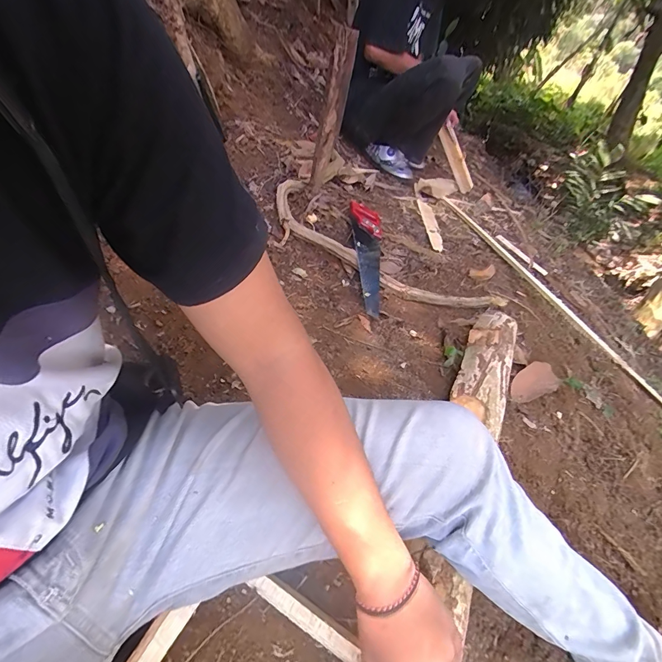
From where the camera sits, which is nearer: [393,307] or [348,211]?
[393,307]

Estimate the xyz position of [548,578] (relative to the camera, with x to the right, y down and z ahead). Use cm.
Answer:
(22.1, 25.2, 38.0)

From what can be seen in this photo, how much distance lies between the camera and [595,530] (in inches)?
22.86

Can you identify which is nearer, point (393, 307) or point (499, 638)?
point (499, 638)

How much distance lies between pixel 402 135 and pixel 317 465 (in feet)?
4.429

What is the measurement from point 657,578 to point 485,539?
0.524 metres

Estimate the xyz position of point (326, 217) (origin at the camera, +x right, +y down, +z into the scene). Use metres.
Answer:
(-0.013, -0.318, 1.046)

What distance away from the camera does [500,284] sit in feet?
3.258

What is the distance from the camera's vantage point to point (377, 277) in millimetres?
904

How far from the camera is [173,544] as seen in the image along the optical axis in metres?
0.308

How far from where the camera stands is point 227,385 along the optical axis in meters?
0.603

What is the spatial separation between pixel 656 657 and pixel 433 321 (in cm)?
58.3

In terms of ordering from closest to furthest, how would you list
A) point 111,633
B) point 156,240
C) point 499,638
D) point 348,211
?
1. point 156,240
2. point 111,633
3. point 499,638
4. point 348,211

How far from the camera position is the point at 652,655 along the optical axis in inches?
15.93

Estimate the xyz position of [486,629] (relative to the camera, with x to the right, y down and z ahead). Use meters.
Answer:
(0.188, 0.361, 0.452)

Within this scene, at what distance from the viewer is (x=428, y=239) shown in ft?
3.665

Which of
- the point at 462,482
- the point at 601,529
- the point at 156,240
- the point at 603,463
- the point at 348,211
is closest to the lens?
the point at 156,240

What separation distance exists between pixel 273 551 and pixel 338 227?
33.88 inches

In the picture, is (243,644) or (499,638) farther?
(499,638)

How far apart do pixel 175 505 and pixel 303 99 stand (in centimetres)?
174.5

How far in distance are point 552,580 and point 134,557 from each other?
39.8cm

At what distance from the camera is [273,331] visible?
29.0cm

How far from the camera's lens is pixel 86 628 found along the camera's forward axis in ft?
0.850
